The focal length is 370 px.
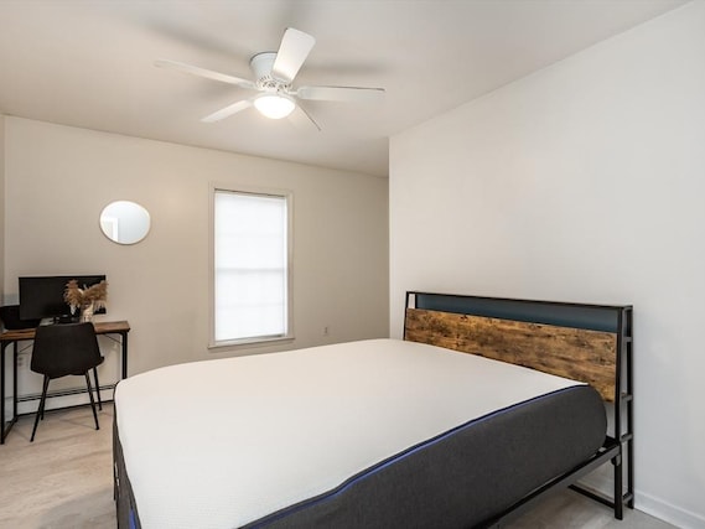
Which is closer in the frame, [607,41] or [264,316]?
[607,41]

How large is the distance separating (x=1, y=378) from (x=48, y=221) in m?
1.38

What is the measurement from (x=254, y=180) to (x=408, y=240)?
6.69ft

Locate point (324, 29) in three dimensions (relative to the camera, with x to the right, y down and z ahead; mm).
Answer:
(-157, -1273, 2022)

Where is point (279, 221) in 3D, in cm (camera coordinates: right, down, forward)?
(-91, -54, 461)

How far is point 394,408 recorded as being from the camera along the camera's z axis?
4.94ft

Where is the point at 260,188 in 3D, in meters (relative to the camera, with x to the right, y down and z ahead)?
(-1.09, -0.90, 4.41)

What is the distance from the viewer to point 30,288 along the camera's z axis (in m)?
3.01

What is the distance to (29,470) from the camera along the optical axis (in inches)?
92.1

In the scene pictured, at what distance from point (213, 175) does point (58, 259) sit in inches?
66.3

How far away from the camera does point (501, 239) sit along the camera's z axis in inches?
108

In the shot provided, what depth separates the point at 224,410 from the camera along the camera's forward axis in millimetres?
1445

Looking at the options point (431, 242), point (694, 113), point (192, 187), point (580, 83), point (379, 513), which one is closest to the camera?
point (379, 513)

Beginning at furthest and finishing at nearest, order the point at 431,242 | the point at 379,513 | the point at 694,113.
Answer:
the point at 431,242, the point at 694,113, the point at 379,513

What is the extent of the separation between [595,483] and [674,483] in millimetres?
390

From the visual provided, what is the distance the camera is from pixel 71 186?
11.1 ft

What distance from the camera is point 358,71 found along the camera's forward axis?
2.47m

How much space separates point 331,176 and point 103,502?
404 cm

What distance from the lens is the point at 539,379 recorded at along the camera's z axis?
194cm

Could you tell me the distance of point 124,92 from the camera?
2705mm

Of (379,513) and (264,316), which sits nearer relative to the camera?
(379,513)

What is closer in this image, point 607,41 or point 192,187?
point 607,41

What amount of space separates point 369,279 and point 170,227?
2.71 m
